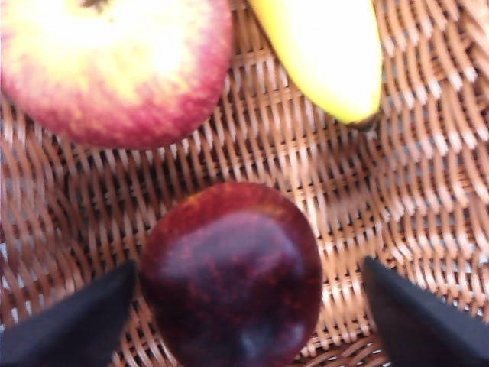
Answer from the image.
To reach the apple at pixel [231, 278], does the wicker basket at pixel [398, 194] need to go left or right, judging by the image?
left
Which horizontal direction in the frame leads the apple to the banana?
right
Avoiding the wicker basket at pixel [398, 194]: gripper up or down in frame?
down
